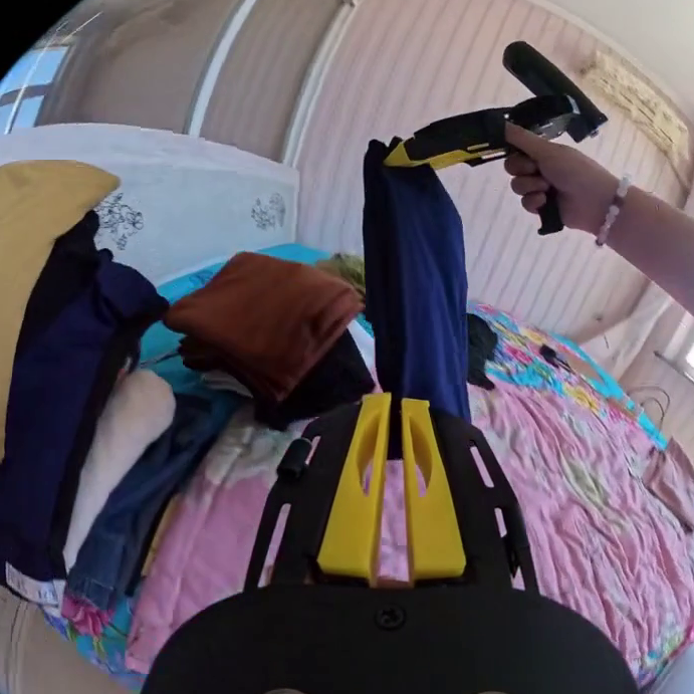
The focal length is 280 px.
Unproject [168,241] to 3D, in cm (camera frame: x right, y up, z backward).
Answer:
(-54.8, 33.1, -75.9)

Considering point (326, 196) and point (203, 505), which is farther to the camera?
point (326, 196)

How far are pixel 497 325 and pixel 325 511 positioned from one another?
1.499 meters

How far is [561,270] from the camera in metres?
1.543

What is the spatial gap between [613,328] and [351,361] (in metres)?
2.104

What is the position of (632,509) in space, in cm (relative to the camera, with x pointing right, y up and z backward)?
(65.1, -35.4, -35.0)

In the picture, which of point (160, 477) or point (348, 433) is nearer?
point (348, 433)

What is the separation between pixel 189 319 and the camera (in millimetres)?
373

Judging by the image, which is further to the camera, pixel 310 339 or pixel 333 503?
pixel 310 339

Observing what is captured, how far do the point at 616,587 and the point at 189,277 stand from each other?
52.13 inches

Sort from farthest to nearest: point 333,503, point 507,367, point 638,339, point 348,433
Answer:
point 638,339 > point 507,367 > point 348,433 > point 333,503

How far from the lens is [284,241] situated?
5.209ft

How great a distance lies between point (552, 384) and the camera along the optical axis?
0.872m

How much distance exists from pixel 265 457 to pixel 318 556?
1.127 ft

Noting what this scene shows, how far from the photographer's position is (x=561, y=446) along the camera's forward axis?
534 mm

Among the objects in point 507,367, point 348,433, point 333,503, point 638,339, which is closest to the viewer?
point 333,503

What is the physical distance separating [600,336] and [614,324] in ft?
1.031

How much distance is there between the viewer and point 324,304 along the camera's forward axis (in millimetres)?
410

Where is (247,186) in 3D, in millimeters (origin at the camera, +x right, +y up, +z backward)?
(-426, 665, -1064)

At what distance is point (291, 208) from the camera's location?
60.85 inches

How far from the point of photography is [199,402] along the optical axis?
0.383m

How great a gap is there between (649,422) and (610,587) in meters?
1.171

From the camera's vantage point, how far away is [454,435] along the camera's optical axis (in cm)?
8.9
